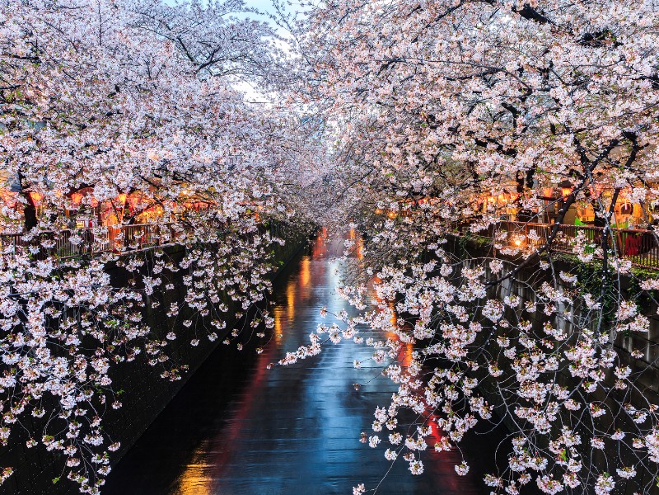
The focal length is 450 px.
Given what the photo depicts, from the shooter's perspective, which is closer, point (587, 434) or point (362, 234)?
point (587, 434)

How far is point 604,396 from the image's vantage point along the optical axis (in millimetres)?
5922

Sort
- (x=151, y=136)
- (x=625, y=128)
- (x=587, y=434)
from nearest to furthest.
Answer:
(x=625, y=128) → (x=587, y=434) → (x=151, y=136)

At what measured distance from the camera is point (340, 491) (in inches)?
299

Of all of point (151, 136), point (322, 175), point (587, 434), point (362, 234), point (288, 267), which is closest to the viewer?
point (587, 434)

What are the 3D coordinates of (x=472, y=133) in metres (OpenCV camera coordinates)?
(2.55, -2.04, 7.96)

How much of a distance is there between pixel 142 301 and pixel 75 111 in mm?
3689

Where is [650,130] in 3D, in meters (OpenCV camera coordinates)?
(3.29, -1.20, 4.57)

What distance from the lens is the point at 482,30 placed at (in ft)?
22.5

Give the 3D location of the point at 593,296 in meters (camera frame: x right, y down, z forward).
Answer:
(3.58, 0.66, 6.04)

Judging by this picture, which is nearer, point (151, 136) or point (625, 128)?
point (625, 128)

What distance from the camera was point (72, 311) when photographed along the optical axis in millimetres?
6406

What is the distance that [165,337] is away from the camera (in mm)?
10234

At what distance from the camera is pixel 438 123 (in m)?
8.27

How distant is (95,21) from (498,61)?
819 centimetres

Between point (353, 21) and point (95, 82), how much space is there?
4888mm

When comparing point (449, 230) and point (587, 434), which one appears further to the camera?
point (449, 230)

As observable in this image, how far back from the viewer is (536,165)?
19.1ft

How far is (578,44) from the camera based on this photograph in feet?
17.8

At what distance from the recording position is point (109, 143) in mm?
6258

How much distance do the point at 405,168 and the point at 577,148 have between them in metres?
5.29

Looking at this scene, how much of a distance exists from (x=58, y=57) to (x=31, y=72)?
2.67 ft

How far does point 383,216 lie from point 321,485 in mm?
8953
